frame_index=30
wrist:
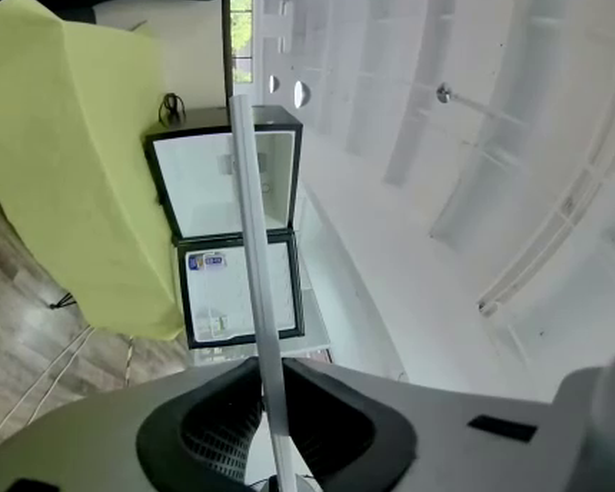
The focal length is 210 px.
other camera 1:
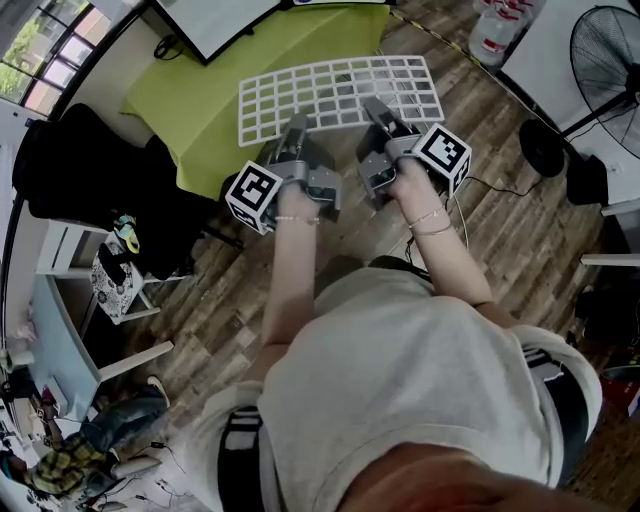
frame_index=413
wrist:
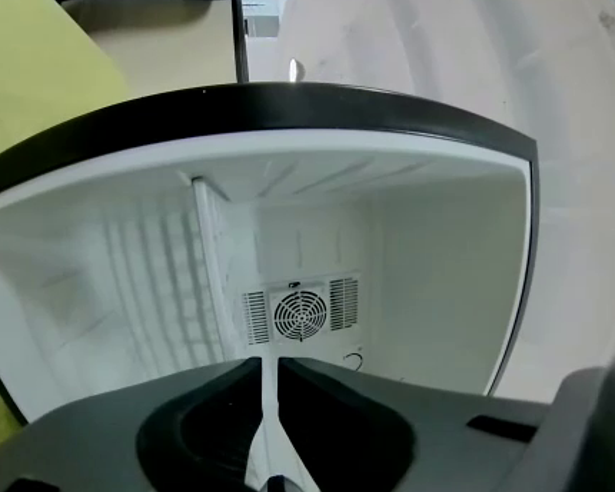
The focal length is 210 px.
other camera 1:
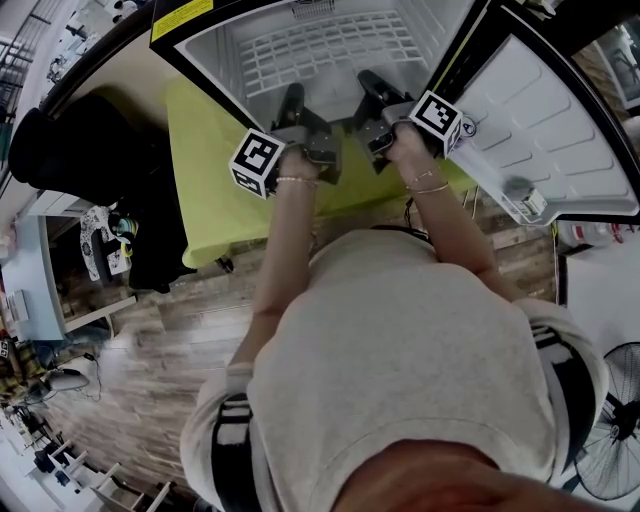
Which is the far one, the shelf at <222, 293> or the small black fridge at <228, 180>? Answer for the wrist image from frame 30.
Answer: the small black fridge
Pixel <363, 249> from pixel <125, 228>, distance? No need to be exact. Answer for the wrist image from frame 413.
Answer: 0.3 metres
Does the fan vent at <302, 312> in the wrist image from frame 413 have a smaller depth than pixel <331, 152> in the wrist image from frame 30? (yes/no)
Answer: yes
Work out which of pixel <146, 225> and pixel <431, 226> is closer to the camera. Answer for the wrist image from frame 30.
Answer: pixel <146, 225>
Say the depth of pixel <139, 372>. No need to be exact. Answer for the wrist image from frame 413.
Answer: 0.2 metres
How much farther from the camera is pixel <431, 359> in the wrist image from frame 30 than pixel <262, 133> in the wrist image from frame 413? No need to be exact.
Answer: 1.6 metres
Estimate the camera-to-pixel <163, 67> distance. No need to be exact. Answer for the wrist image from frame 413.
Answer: 0.3 metres
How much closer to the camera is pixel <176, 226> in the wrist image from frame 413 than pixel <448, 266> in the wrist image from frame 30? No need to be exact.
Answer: 2.3 metres
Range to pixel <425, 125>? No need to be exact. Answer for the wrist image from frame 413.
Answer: 0.1 metres
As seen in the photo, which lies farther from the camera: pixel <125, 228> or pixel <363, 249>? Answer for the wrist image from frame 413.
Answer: pixel <363, 249>
